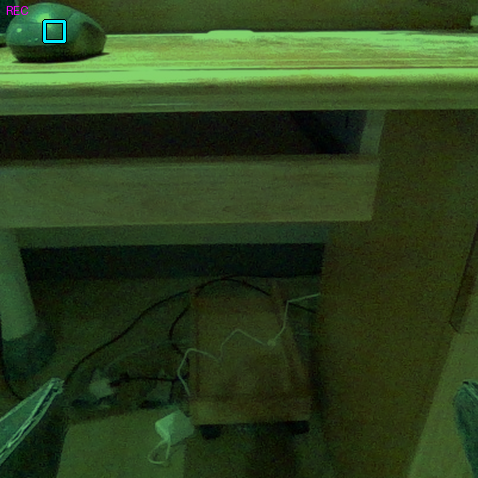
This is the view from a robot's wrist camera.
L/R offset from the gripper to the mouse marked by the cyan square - 13.4 cm left.
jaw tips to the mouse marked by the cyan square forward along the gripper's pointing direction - 33.3 cm.
